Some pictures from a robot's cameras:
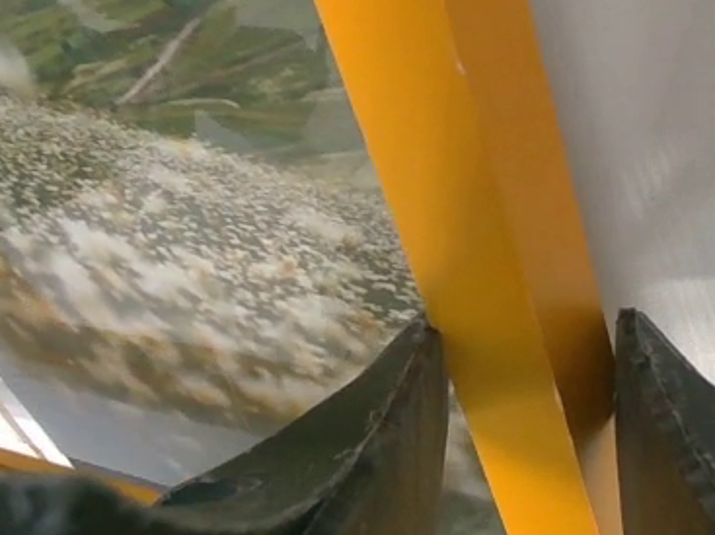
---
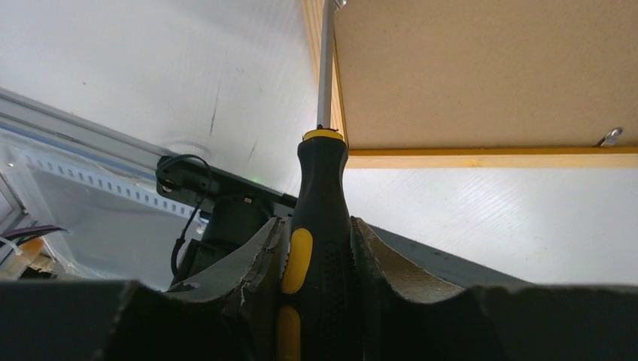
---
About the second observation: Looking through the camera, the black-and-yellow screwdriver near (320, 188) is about five inches away.
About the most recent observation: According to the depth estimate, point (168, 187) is thirteen inches from the camera.
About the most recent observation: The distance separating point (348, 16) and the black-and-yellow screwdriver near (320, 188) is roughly five inches.
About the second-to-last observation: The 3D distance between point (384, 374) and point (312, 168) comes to three inches.
